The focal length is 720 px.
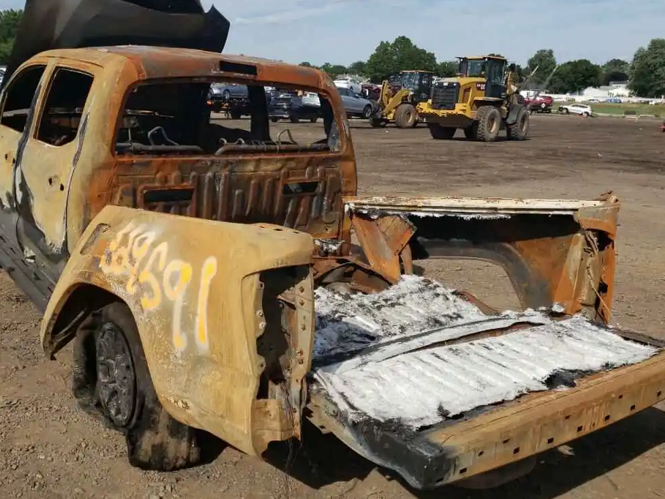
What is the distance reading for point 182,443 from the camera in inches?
126

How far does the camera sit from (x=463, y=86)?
24.5 metres

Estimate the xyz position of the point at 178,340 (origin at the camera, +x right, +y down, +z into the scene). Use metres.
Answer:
(-0.59, 0.35, 2.70)

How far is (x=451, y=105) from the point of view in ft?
80.7

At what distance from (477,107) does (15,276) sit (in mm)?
22058

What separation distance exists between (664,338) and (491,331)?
238cm

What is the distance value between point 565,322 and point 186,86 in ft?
9.87

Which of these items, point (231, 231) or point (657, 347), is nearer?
point (231, 231)

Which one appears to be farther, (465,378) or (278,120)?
(278,120)

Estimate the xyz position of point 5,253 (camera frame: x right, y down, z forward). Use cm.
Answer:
(-225, 3, 482)

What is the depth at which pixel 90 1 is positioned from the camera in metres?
6.05

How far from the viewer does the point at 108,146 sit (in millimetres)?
3625

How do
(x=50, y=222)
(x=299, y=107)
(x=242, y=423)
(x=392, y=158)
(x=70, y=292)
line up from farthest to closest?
1. (x=392, y=158)
2. (x=299, y=107)
3. (x=50, y=222)
4. (x=70, y=292)
5. (x=242, y=423)

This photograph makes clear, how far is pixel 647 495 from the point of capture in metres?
3.35

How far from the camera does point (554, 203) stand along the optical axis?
404 centimetres

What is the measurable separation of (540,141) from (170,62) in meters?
23.9

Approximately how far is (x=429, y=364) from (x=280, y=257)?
1003mm

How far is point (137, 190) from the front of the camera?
147 inches

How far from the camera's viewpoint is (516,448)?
252 cm

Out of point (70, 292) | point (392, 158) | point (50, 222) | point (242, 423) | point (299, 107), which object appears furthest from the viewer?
point (392, 158)

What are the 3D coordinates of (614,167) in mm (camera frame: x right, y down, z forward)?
(6900, -1995, 18079)

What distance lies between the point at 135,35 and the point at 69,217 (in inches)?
127
